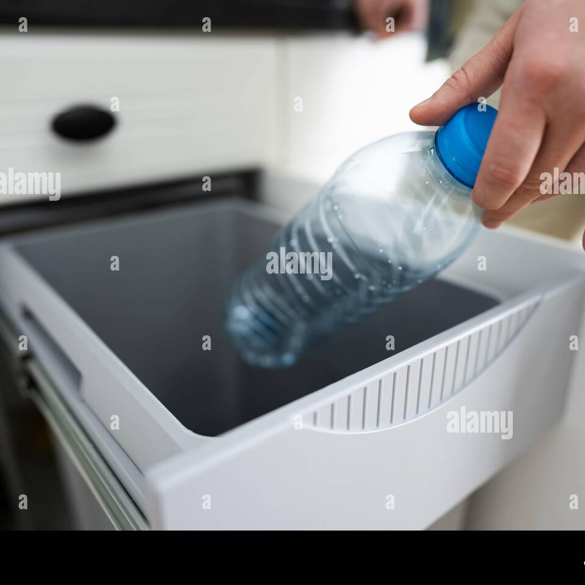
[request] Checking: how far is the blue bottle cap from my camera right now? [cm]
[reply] 35.1 centimeters
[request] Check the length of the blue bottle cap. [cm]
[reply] 4.1 centimeters
